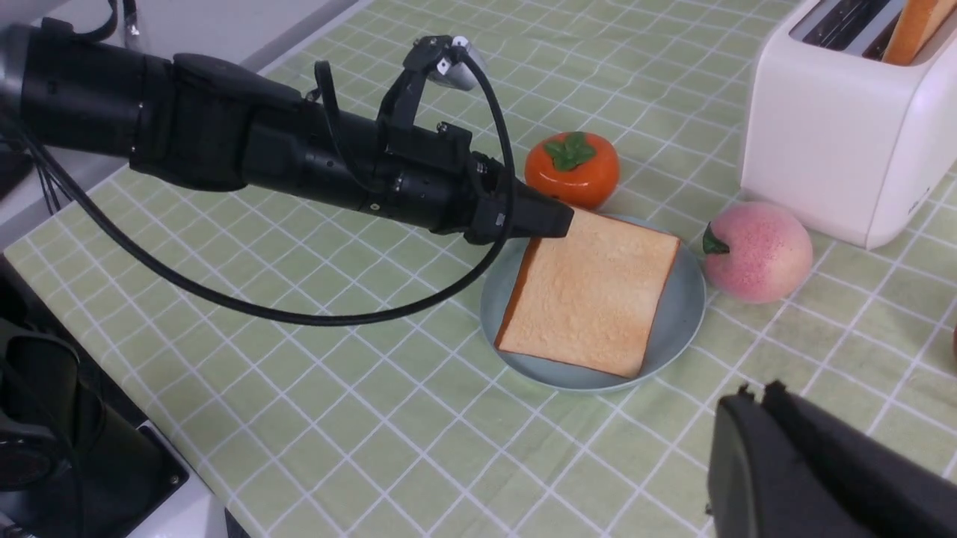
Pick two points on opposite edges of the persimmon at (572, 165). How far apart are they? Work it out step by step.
True size ~ 8.6 cm
Edges: (532, 148), (616, 184)
Size in the image = sqrt((616 - 532)**2 + (184 - 148)**2) = 91 px
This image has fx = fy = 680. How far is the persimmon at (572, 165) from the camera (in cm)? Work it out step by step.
Depth = focal length * true size / size in the image = 680 * 8.6 / 91 = 64.3 cm
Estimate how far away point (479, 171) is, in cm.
43.8
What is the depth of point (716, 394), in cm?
50.2
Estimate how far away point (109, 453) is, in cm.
49.7
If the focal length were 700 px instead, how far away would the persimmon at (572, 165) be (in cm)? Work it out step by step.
Depth = focal length * true size / size in the image = 700 * 8.6 / 91 = 66.2 cm
